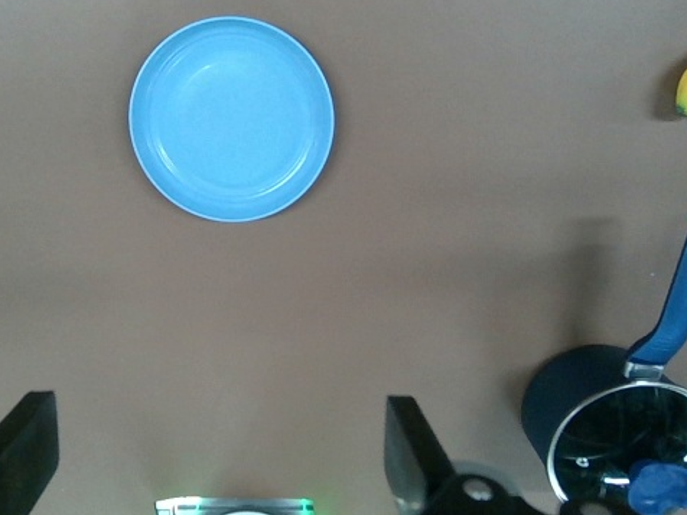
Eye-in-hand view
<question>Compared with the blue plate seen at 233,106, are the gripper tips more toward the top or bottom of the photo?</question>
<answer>Bottom</answer>
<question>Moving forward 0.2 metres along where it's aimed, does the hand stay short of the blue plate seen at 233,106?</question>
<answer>Yes</answer>
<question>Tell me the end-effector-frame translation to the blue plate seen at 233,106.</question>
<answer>Left by 0.015 metres, up by 0.112 metres, forward by 0.404 metres</answer>
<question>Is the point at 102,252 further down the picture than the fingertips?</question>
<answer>No</answer>
